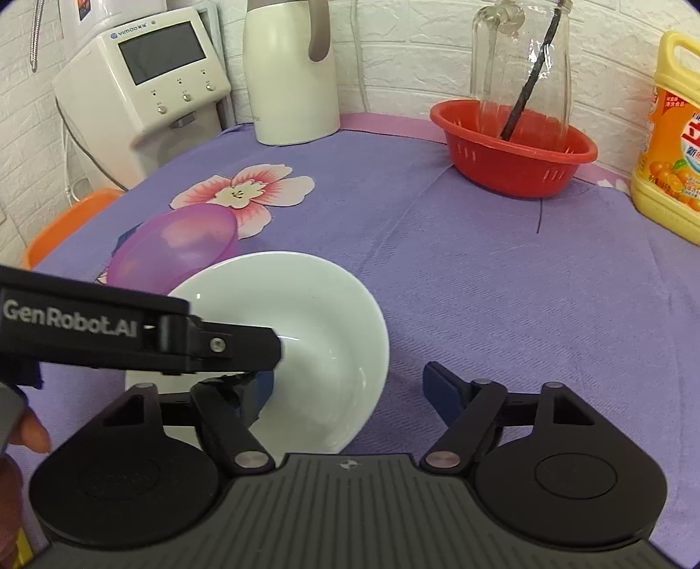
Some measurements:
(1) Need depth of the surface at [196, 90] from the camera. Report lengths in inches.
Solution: I'd say 17.7 in.
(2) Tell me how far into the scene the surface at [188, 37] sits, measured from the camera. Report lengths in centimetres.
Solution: It's about 40.6 cm away.
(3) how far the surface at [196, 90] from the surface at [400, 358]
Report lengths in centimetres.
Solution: About 56.1 cm apart.
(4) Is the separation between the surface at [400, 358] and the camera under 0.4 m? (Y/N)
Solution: Y.
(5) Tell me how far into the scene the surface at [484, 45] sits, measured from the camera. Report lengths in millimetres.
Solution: It's 201 mm away.
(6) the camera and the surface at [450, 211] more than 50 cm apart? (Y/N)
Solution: N.
